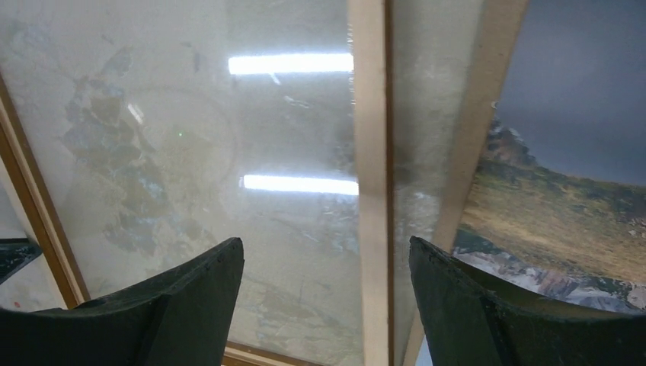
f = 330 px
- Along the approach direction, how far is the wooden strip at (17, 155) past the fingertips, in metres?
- 0.134 m in the pointing direction.
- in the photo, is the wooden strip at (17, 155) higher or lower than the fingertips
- The wooden strip at (17, 155) is higher in the photo.
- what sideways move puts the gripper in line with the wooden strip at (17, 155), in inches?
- 10.7 in to the left.
